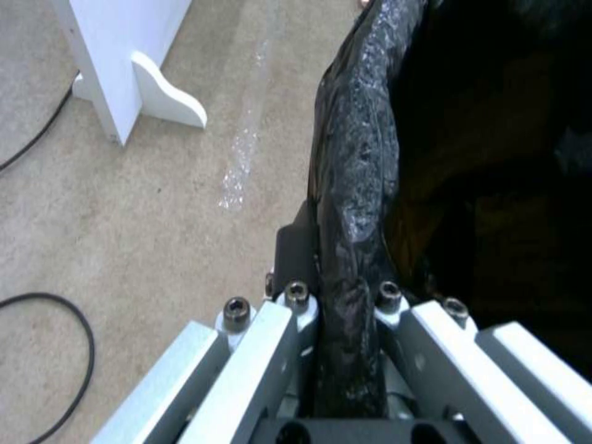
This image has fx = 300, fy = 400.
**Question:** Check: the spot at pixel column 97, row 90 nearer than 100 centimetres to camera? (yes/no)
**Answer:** Yes

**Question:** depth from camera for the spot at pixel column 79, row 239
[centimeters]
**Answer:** 52.7 centimetres

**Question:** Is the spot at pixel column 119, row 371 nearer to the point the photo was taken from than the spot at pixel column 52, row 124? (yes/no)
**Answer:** Yes

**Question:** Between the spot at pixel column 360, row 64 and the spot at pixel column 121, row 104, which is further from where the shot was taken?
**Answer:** The spot at pixel column 121, row 104

